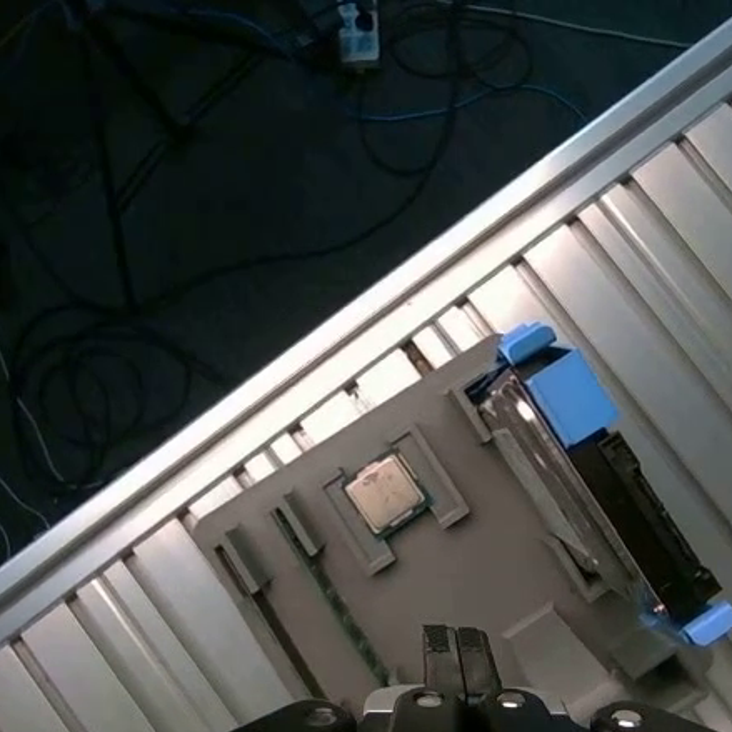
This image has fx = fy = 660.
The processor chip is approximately 34 mm in width.
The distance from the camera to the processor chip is 352 mm.
